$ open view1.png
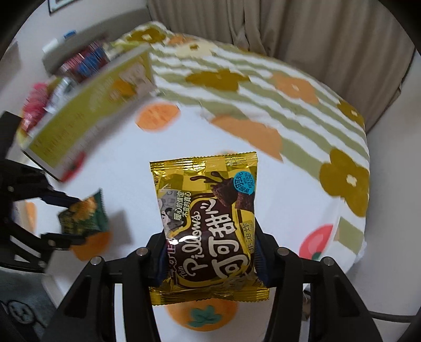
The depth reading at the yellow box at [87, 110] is 0.188 meters.
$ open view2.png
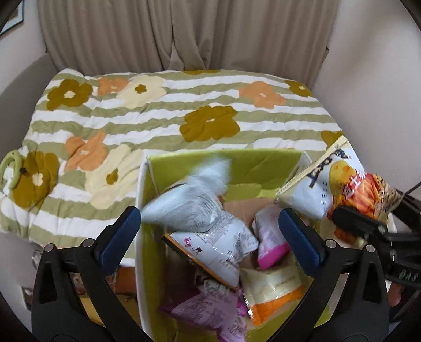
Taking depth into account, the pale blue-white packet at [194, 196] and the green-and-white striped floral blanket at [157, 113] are 0.630 meters apart.
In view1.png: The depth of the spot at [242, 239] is 0.082 meters.
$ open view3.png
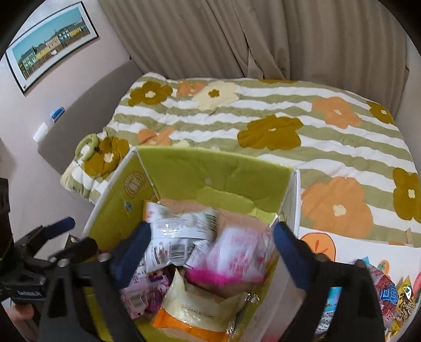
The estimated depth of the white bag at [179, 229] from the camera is 0.192 meters.
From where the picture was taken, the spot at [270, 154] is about 0.514 meters away.
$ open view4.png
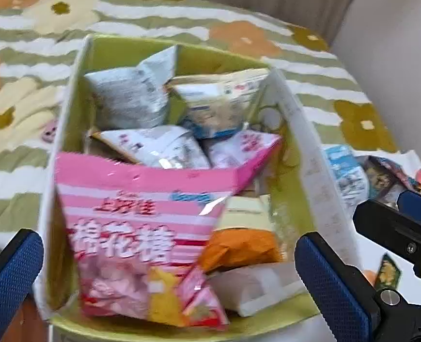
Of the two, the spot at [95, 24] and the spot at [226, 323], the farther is the spot at [95, 24].
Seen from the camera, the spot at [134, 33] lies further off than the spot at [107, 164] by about 0.708 meters.
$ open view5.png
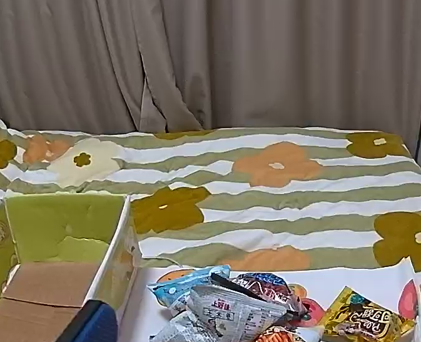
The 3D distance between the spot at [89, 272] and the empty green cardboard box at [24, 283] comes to 0.116 meters.
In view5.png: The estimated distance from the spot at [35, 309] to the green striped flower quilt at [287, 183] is 0.774 meters.
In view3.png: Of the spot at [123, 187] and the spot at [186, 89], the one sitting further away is the spot at [186, 89].
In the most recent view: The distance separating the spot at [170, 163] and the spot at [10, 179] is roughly 0.562 meters.
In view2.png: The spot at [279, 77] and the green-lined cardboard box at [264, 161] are 1.229 meters apart.
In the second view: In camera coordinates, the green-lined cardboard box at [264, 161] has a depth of 0.241 meters.
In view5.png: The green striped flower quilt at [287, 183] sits 1.086 meters from the camera.
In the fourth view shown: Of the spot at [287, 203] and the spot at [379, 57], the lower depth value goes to the spot at [287, 203].
